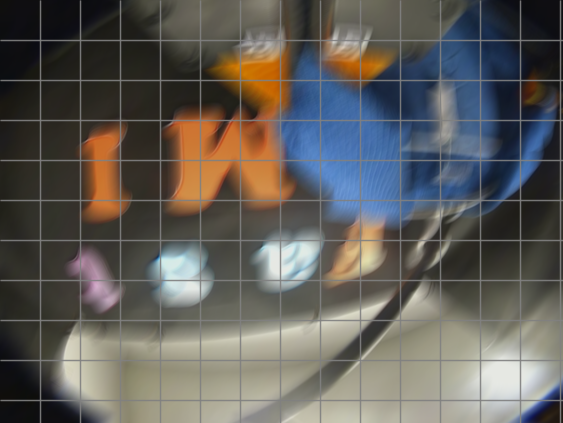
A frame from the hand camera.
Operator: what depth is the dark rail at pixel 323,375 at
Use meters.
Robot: 0.111 m.
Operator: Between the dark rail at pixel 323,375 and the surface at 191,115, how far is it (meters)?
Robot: 0.657 m.
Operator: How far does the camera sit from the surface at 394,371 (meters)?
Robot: 1.500 m.
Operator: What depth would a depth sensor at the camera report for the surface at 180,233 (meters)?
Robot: 0.645 m.
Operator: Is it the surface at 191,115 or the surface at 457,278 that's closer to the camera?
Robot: The surface at 191,115.
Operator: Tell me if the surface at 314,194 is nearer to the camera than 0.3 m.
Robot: No.
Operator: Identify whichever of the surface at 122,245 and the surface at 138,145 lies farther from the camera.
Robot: The surface at 122,245.
